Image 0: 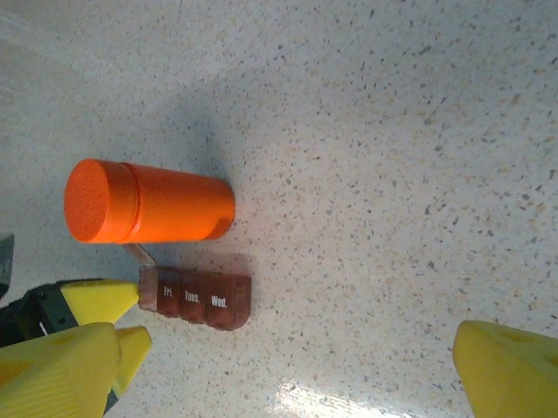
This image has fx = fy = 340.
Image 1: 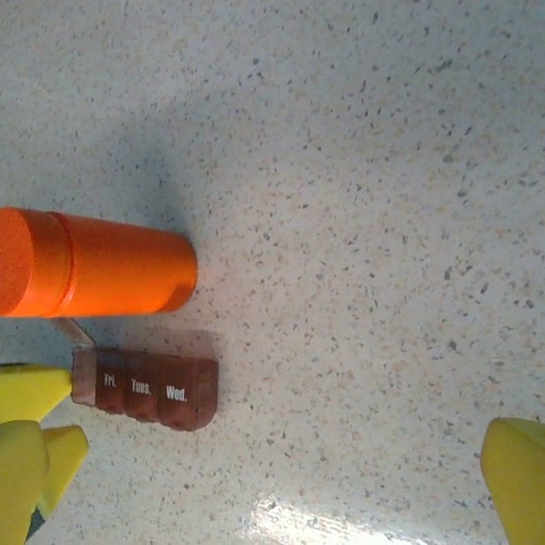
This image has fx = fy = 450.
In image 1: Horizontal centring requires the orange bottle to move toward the right.
